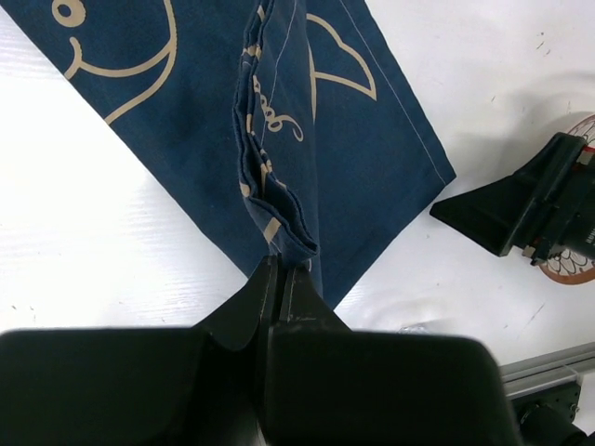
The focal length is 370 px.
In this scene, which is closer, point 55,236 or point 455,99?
point 55,236

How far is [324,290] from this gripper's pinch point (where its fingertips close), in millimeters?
223

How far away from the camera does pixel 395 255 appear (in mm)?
388

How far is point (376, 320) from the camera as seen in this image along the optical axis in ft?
1.314

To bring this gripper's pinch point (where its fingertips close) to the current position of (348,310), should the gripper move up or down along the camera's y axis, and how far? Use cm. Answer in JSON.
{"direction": "down", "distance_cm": 7.2}

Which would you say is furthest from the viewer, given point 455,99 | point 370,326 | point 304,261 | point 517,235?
point 370,326

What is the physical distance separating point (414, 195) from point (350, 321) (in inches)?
5.85

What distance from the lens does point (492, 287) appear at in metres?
0.449

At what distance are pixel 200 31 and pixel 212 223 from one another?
0.151 metres

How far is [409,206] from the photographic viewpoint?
37.6 cm

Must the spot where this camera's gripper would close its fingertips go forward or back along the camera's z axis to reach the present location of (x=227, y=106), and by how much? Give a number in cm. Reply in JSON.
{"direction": "forward", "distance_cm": 14.6}

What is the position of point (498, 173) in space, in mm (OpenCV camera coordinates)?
(227, -60, 409)

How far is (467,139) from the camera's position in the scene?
0.383m

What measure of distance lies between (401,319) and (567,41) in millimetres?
358

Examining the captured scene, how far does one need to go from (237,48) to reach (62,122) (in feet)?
0.463

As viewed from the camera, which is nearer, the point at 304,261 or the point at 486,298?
the point at 304,261

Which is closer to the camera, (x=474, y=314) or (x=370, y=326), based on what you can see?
(x=370, y=326)

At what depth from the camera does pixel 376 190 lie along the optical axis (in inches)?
14.10

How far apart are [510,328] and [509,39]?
0.352 meters

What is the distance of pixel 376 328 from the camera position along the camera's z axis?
15.87 inches

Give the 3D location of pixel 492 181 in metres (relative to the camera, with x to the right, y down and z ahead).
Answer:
(0.219, -0.050, 0.408)

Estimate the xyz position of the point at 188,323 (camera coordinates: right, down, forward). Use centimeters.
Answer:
(-9.8, 8.8, 32.8)

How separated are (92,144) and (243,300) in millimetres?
236

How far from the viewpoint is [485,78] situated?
14.70 inches

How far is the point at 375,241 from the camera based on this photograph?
372mm

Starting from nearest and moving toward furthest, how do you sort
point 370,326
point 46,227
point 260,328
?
point 260,328, point 46,227, point 370,326

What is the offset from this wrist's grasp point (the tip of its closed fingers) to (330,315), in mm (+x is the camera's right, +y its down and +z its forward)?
(14, 5, -60)
